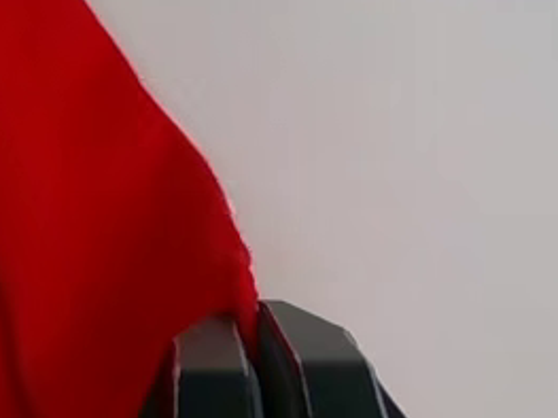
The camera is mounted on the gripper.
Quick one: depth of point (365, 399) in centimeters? 7.1cm
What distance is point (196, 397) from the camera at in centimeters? 7.0cm
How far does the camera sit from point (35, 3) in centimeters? 17.8cm
